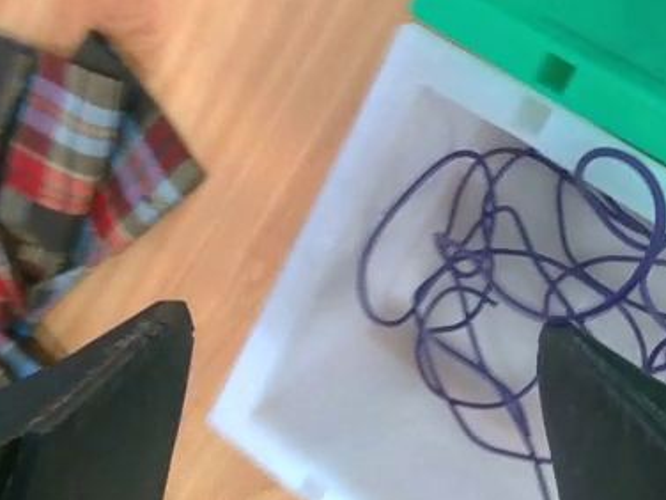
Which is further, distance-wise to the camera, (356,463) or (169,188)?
(169,188)

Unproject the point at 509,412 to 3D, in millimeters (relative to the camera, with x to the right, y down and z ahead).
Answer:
(58, 53, 249)

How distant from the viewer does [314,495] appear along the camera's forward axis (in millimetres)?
202

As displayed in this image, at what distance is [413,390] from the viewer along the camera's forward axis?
250 millimetres

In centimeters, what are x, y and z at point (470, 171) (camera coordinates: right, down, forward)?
(3.7, -2.1, 20.6)

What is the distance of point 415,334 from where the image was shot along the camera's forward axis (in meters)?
0.251

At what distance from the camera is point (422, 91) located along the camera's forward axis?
167mm

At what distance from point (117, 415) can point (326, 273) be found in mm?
89

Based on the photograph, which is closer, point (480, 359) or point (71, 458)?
point (71, 458)

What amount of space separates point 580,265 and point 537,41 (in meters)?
0.096

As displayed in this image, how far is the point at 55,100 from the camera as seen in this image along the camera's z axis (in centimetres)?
29.7

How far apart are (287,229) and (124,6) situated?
10.7cm

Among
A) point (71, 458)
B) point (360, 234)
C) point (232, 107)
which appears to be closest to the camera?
point (71, 458)

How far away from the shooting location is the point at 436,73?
163 millimetres

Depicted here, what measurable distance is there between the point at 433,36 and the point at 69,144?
17.9 cm

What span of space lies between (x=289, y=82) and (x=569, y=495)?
0.601 feet

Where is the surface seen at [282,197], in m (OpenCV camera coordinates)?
(-0.018, -0.019, 0.280)

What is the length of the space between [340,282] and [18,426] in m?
0.118

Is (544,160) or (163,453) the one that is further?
(544,160)

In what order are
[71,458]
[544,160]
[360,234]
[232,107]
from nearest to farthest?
[71,458]
[360,234]
[544,160]
[232,107]

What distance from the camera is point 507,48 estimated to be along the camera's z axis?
0.155 m

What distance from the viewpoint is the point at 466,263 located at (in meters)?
0.235

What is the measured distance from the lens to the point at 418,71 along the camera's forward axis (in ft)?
0.542
